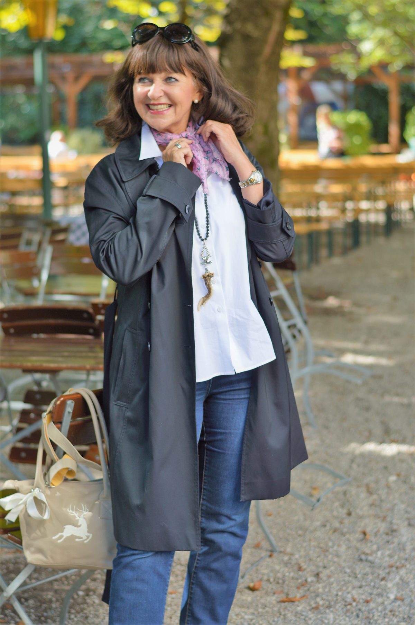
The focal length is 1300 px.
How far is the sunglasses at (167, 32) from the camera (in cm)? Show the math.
Opposite edges: (132, 33), (194, 37)
Real span ~ 14.0 cm
Span in the image = sqrt((194 - 132)**2 + (37 - 33)**2) = 62 px
Depth = focal length * real span / span in the image = 1300 * 14.0 / 62 = 293.5 cm
